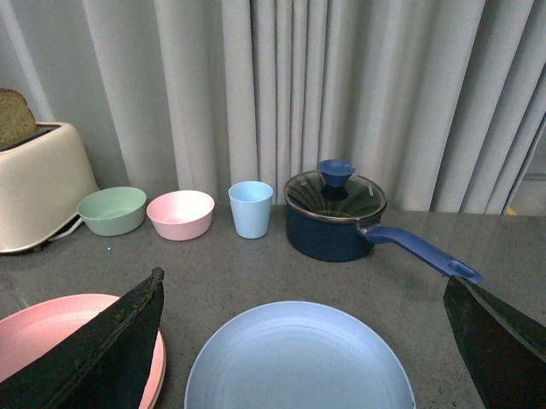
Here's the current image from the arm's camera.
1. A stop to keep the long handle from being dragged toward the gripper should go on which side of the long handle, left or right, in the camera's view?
Left.
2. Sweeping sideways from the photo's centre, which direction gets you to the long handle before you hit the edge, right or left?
Right.
